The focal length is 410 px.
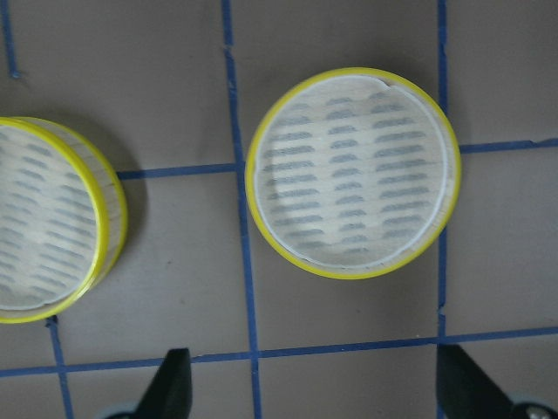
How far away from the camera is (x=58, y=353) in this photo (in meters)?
0.51

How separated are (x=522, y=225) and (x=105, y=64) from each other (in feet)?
1.71

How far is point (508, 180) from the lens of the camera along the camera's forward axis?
18.82 inches

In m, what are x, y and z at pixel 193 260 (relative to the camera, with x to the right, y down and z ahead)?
(-0.106, 0.062, 0.491)

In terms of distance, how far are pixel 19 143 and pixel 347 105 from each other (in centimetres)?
35.5

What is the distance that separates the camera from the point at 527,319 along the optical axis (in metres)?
0.51

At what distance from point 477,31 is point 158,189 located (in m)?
0.40

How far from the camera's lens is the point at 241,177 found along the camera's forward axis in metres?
0.48

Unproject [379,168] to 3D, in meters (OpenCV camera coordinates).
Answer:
(0.110, -0.045, 0.452)

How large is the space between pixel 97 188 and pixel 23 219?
0.11 m

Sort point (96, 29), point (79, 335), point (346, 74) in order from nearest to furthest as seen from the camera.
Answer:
point (346, 74) < point (96, 29) < point (79, 335)

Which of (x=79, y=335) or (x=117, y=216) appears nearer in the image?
(x=117, y=216)

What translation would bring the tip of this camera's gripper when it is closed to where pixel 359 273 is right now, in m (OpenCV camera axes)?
(0.075, 0.013, 0.289)

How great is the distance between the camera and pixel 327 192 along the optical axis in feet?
1.50

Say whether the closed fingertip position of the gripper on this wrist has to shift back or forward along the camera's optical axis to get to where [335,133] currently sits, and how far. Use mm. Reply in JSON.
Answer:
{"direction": "forward", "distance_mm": 285}

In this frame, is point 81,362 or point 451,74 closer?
point 451,74

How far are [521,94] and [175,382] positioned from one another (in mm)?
491

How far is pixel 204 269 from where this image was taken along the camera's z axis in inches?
19.42

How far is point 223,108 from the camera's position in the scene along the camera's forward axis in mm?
462

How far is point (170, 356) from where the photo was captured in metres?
0.14

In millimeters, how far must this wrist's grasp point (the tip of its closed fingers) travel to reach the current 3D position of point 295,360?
379

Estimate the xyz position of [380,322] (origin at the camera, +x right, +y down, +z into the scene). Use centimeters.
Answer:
(12.5, 14.1, 50.8)

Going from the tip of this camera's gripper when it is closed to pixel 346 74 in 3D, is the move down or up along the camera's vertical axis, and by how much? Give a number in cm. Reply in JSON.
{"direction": "up", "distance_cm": 19.5}

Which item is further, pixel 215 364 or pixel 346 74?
pixel 215 364

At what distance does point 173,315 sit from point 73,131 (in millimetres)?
246

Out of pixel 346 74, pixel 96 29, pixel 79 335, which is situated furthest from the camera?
pixel 79 335

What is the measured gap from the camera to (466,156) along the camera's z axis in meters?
0.47
